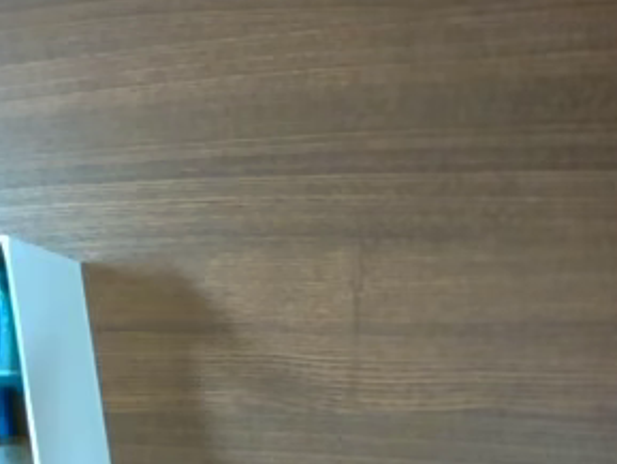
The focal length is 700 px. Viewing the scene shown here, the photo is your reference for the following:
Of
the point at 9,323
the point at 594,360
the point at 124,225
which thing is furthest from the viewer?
the point at 124,225

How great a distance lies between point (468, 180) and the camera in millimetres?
443

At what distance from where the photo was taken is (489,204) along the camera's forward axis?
17.28 inches

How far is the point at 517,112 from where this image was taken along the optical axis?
449mm

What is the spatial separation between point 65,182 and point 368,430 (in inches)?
10.11

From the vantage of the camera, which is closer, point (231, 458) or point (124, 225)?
point (231, 458)

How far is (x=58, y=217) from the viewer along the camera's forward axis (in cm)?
45.6

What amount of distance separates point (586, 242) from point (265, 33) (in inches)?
9.34

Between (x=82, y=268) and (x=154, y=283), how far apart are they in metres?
0.05

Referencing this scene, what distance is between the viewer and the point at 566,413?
414 mm

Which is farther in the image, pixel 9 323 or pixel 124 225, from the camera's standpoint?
pixel 124 225

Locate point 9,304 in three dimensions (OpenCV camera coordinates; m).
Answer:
(-0.155, 0.037, 0.340)

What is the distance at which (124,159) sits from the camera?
18.12 inches

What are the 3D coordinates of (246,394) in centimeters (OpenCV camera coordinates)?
(-3.9, 10.1, 42.6)

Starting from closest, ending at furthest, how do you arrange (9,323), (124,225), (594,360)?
1. (9,323)
2. (594,360)
3. (124,225)

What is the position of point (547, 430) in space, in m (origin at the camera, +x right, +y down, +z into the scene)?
(0.134, 0.114, 0.413)

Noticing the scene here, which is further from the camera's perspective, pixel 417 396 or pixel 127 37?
pixel 127 37

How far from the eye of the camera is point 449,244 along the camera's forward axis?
436mm

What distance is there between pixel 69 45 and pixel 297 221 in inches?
8.19

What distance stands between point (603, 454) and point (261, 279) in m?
0.22

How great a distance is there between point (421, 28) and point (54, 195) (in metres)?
0.27

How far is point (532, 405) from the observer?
41.6 cm

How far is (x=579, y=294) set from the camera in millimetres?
426
